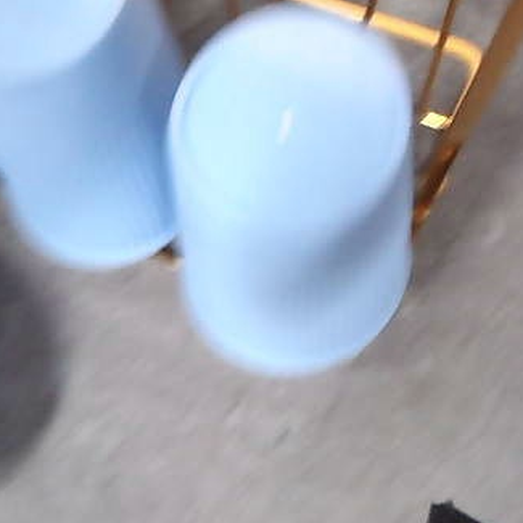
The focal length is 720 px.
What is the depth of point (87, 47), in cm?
18.0
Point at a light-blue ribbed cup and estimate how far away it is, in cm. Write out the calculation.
Pixel: (292, 113)
Edge pixels: (175, 191), (411, 186)
Size in pixels = sqrt((411 - 175)^2 + (191 - 186)^2) = 236 px
Real size: about 5.8 cm
Distance = focal length * real size / size in pixels = 720 * 5.8 / 236 = 17.7 cm
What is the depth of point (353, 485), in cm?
29.6
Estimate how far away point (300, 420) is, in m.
0.30
